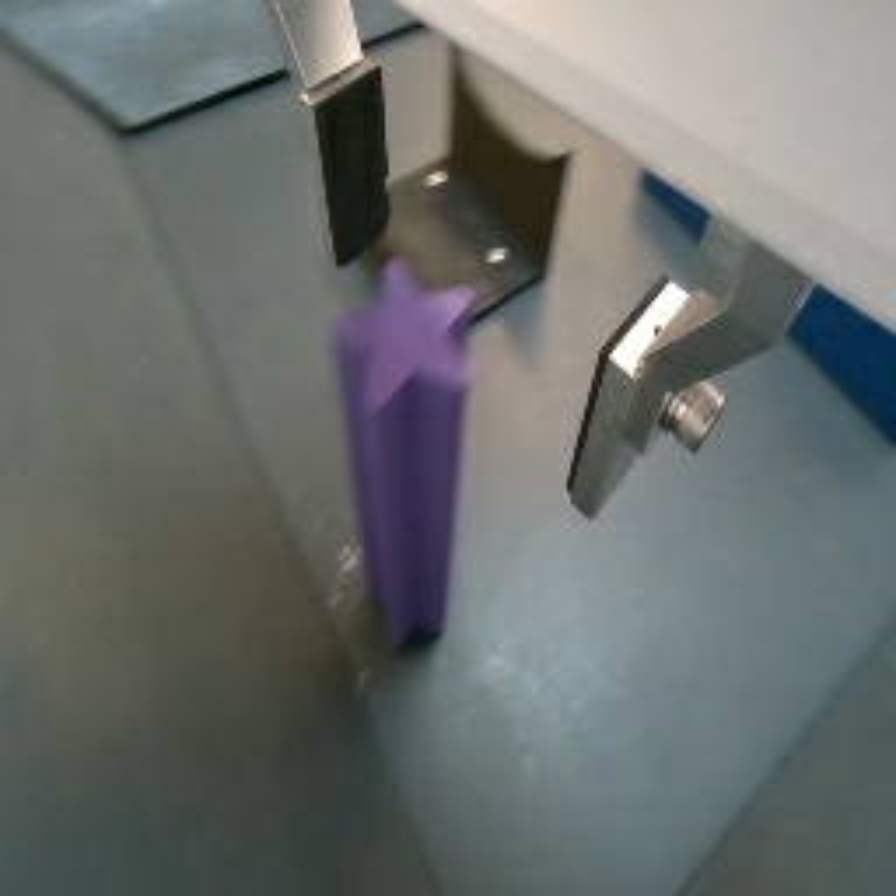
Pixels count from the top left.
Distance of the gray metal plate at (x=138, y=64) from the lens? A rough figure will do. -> 44 centimeters
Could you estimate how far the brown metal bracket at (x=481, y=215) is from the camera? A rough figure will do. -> 40 centimeters
